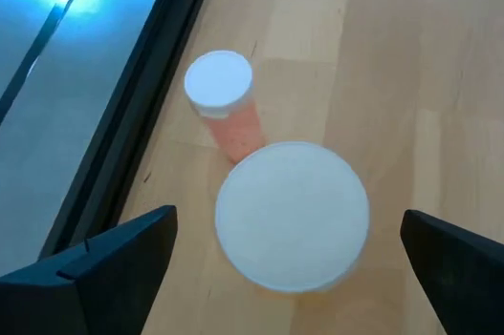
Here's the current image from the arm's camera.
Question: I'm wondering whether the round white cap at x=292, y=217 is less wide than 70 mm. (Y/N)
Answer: Y

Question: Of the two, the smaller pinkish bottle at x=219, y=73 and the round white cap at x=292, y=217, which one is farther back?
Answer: the smaller pinkish bottle

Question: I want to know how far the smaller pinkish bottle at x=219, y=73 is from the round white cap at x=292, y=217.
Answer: 2.4 in

